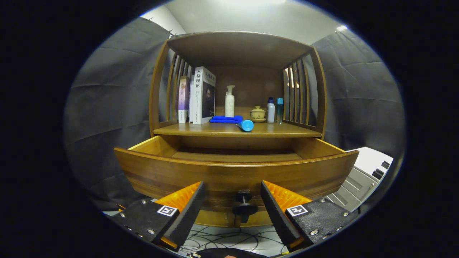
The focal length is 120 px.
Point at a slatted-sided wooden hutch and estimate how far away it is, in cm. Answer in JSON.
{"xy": [236, 47], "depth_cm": 34.9}
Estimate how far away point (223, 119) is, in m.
0.497
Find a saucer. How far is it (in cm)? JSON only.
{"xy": [258, 120], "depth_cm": 52.3}
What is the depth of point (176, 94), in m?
0.430
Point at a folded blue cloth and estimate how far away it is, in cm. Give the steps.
Position in the image: (226, 119)
Opposite edges: (210, 119), (242, 119)
Size in pixels = 242 - 210 = 32 px
Real size: about 13.9 cm
Depth = focal length * real size / size in pixels = 120 * 13.9 / 32 = 52.1 cm
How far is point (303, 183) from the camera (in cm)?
14.5
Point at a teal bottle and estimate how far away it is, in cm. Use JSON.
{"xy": [279, 110], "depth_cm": 53.9}
